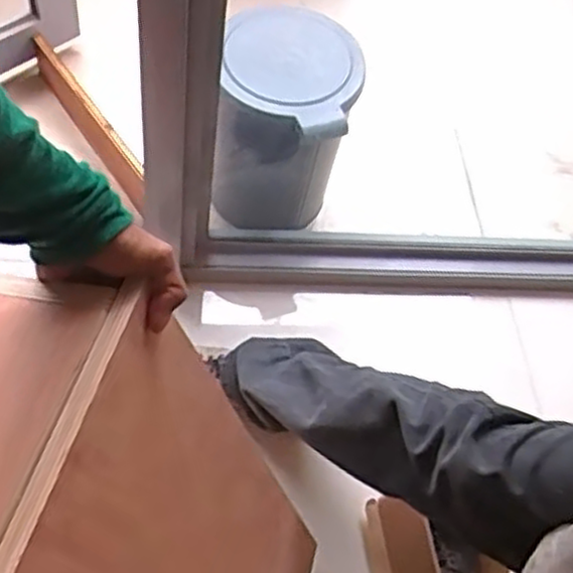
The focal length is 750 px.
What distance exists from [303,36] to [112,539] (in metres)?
0.837

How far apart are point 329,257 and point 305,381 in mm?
308

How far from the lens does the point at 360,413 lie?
90.8cm

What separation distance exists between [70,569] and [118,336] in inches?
5.98

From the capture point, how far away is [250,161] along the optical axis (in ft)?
4.059

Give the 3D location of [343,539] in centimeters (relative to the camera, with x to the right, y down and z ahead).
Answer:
(7.7, 34.6, 110.8)

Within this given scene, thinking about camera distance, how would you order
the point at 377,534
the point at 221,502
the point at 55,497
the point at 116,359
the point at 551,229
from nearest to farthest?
the point at 55,497 < the point at 116,359 < the point at 221,502 < the point at 377,534 < the point at 551,229

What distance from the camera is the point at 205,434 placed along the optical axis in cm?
68.9

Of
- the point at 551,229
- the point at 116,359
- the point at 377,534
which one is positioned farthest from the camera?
the point at 551,229

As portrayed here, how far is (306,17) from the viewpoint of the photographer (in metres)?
1.176

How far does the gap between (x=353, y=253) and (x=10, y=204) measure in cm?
86.1

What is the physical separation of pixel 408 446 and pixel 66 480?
17.41 inches

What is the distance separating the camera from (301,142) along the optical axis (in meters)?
1.133

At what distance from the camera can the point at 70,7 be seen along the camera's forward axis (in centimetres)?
147.5

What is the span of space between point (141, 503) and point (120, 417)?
0.081 meters

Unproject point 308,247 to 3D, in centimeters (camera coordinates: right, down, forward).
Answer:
(3.6, -7.0, 128.9)

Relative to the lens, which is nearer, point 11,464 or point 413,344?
point 11,464

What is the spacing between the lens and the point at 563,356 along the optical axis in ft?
4.405

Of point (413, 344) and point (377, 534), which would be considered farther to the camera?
point (413, 344)

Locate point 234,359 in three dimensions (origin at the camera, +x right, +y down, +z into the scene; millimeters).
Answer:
(-79, 104, 1128)

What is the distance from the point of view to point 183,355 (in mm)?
632

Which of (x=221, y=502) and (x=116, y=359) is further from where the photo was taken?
(x=221, y=502)

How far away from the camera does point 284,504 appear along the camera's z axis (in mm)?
938
